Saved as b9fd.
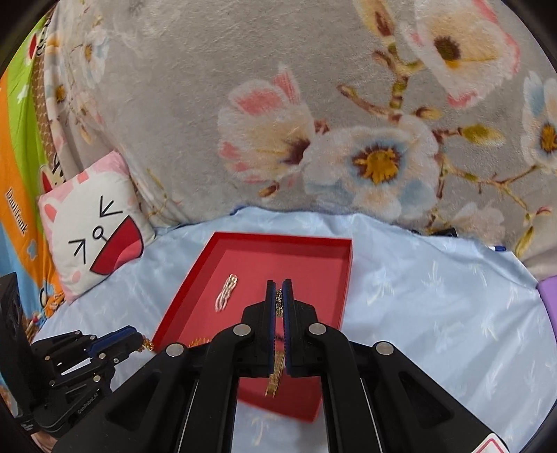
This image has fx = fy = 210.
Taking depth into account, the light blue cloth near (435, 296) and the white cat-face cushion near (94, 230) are 29 inches apart.
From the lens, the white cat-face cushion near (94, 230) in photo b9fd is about 16 inches away.
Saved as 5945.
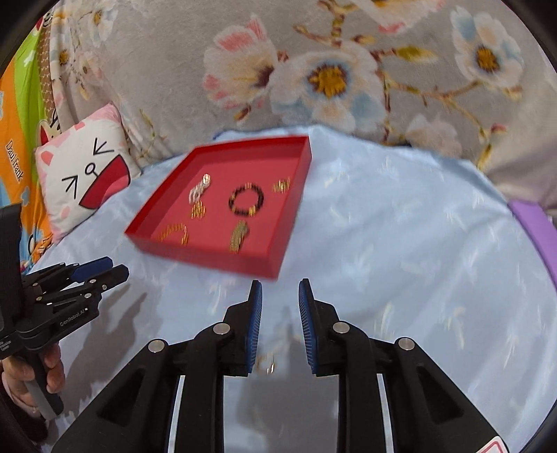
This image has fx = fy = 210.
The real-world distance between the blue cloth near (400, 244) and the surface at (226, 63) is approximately 17 inches.
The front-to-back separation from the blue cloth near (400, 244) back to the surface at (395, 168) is 3 inches.
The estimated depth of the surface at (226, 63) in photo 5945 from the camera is 12 inches.
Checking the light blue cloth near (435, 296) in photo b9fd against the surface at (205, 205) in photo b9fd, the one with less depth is the light blue cloth near (435, 296) in photo b9fd.
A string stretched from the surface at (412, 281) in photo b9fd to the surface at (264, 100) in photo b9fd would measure 13 inches.
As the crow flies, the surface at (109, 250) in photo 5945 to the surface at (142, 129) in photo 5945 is 15 inches.
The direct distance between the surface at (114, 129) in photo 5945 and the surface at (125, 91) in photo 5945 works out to 6 inches.
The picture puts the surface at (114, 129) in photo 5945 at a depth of 19 inches.
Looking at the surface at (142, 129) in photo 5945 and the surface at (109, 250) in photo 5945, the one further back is the surface at (142, 129) in photo 5945.
